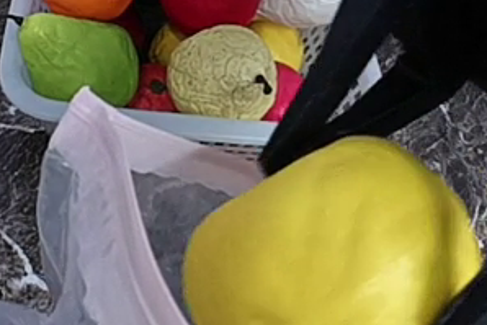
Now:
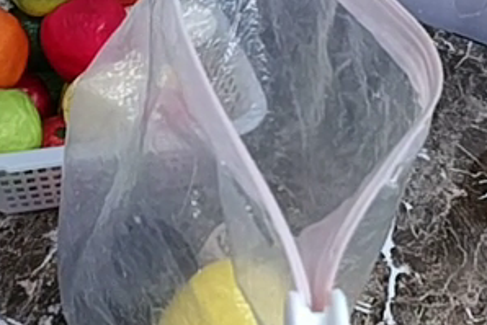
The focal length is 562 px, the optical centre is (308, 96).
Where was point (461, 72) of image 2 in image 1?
out of view
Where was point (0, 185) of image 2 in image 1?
hidden
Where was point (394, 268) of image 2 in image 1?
hidden
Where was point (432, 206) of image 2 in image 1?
out of view
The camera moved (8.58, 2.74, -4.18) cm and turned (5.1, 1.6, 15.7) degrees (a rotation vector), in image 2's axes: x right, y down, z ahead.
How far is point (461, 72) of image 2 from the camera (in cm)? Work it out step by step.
Same point in image 1: out of view, so can't triangulate
Depth by eye ≈ 72.4 cm
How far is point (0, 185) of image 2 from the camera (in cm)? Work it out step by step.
Same point in image 1: hidden, so can't triangulate
Depth by eye ≈ 37.2 cm
